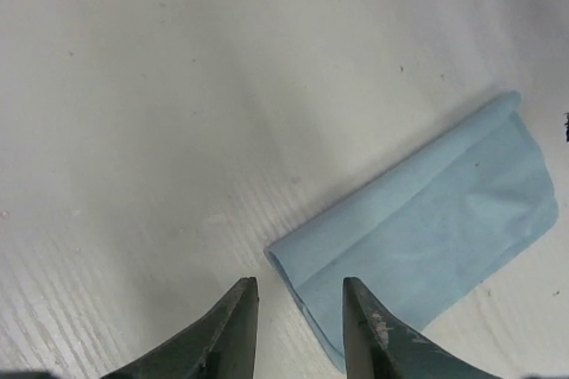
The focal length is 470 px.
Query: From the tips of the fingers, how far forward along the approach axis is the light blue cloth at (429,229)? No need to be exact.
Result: 5 centimeters
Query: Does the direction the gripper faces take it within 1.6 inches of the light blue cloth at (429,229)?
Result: nope
